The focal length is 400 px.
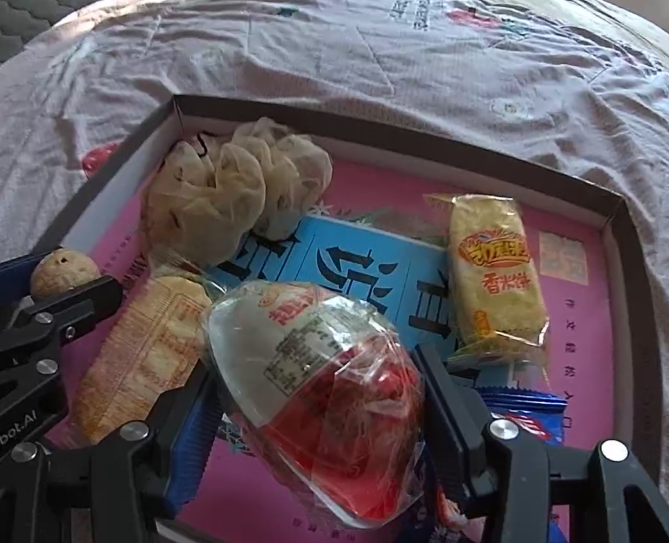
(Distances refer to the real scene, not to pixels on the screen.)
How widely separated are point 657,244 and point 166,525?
0.327 m

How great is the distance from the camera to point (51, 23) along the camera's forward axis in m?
0.466

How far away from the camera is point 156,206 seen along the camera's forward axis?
0.588 ft

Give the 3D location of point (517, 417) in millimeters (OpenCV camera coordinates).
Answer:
(69, 56, 131)

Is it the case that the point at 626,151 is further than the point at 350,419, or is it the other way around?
the point at 626,151

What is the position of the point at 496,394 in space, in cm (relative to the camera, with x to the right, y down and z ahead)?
(6.3, 4.8, 13.9)

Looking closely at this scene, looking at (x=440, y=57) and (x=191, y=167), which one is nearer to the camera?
(x=191, y=167)

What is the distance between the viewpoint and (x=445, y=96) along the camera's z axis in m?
0.282

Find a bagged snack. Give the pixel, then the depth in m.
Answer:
(317, 396), 0.084 m

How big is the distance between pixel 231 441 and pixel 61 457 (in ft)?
0.277

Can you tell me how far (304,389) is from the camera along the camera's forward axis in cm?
8.5

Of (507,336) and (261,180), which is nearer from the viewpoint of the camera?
(507,336)

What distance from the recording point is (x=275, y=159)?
181 mm

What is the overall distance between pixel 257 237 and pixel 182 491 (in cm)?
14.5

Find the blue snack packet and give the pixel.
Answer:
(517, 419)

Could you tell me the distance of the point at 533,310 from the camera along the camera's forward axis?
0.152m

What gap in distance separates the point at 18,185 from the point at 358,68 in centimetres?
29.6

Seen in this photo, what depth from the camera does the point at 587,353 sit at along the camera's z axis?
166 mm

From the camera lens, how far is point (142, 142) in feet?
0.720
